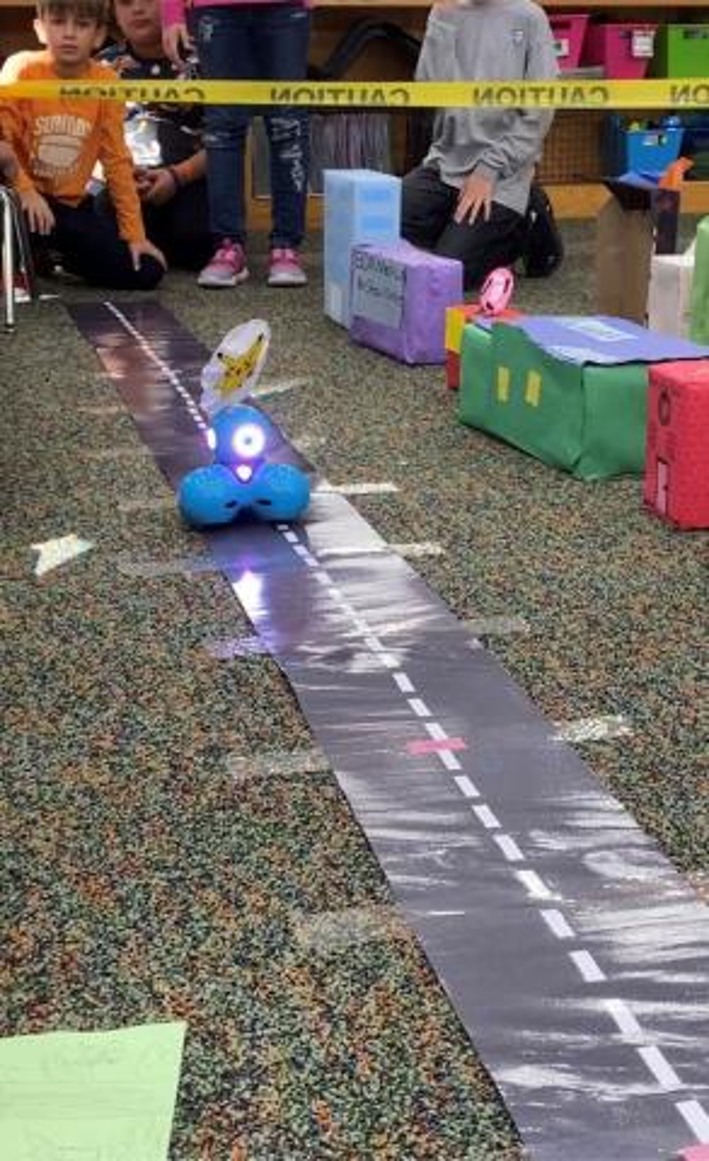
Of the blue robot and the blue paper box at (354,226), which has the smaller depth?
the blue robot
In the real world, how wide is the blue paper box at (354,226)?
approx. 0.13 m
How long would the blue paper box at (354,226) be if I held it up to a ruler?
approx. 0.27 m
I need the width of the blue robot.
approx. 0.16 m
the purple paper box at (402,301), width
approx. 0.21 m
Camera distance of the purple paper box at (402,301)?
approx. 4.04 m
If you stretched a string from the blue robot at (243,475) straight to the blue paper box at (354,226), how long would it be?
approx. 1.19 m
